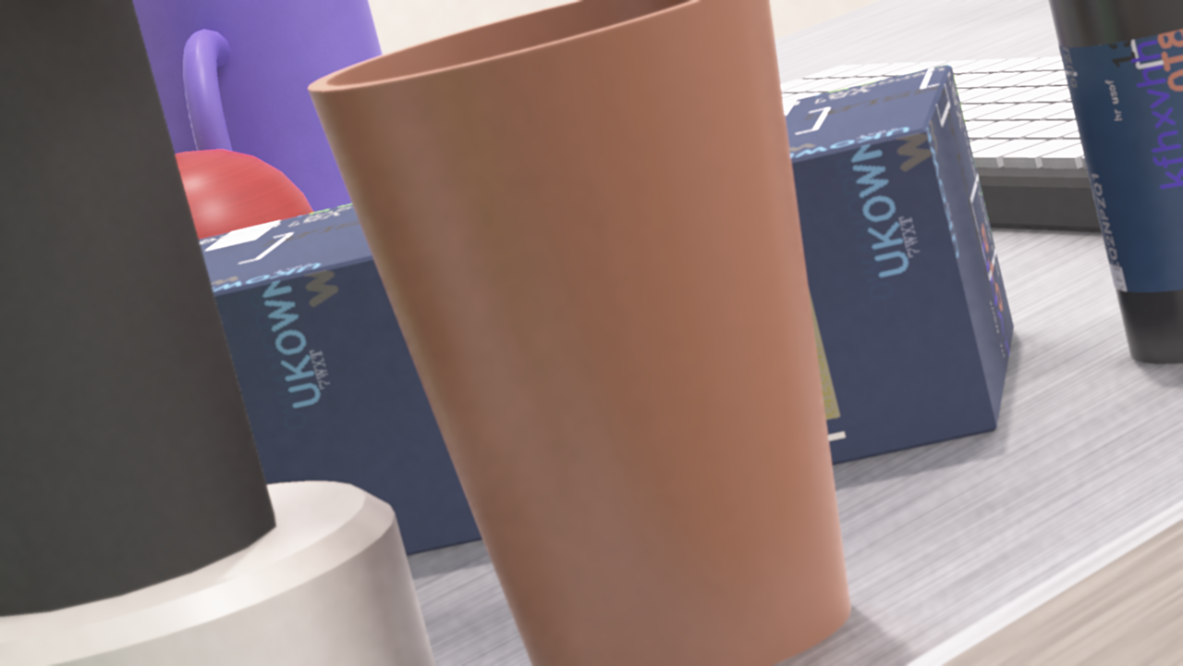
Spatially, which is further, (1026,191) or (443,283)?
(1026,191)

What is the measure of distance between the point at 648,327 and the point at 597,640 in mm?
53

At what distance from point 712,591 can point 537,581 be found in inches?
1.13

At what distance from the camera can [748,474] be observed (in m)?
0.544

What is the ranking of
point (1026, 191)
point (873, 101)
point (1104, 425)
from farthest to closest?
point (1026, 191), point (873, 101), point (1104, 425)

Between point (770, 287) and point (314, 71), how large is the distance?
0.517 m

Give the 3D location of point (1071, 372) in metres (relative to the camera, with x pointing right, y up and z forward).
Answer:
(0.098, -0.008, 0.707)

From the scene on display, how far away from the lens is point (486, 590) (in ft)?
2.133

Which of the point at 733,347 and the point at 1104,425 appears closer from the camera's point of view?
the point at 733,347

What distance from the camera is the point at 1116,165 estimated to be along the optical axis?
68.6 cm

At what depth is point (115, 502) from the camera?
0.555 meters

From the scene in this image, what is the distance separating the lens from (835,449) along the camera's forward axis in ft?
2.222

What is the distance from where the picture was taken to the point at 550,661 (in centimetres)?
56.0

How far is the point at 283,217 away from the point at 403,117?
1.400 ft

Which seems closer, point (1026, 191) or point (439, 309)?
point (439, 309)

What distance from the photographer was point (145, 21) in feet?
3.419

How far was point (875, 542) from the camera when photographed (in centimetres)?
61.1

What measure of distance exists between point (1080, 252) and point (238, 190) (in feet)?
0.799

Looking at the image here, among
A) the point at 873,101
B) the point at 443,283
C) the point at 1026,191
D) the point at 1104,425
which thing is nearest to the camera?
the point at 443,283

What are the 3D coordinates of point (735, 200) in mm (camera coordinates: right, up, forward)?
(22, 21, 538)

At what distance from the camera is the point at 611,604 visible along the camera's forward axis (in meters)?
0.547

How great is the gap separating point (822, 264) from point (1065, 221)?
0.209 m

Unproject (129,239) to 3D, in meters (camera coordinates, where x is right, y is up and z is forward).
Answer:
(-0.074, 0.015, 0.555)
